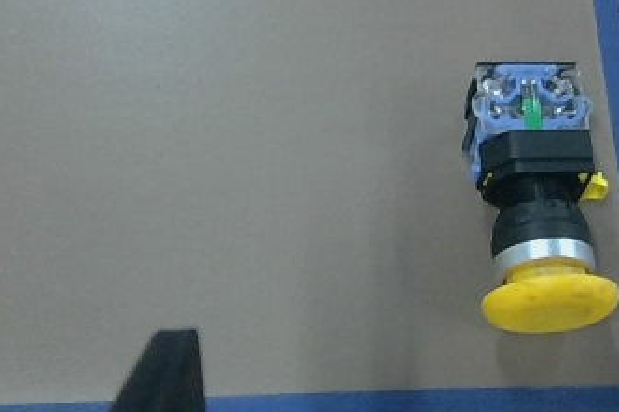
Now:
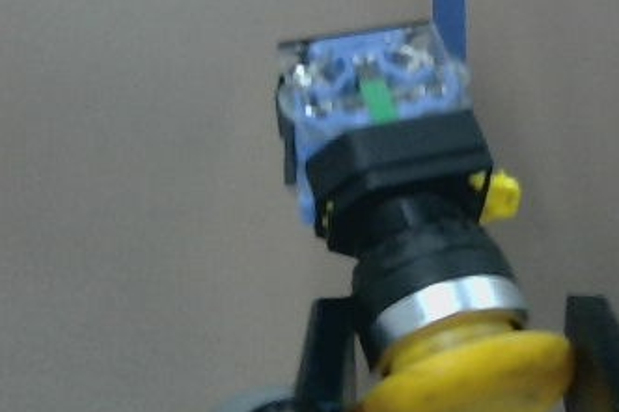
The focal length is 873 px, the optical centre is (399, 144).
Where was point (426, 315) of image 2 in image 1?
moved
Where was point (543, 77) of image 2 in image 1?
out of view
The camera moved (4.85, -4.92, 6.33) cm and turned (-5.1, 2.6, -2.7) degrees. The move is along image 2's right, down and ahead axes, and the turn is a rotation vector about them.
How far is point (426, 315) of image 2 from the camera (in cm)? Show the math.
Same point in image 1: it moved, so can't triangulate
Estimated depth: about 13.9 cm
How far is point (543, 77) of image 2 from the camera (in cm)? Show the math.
Same point in image 1: out of view, so can't triangulate
Estimated depth: about 25.1 cm
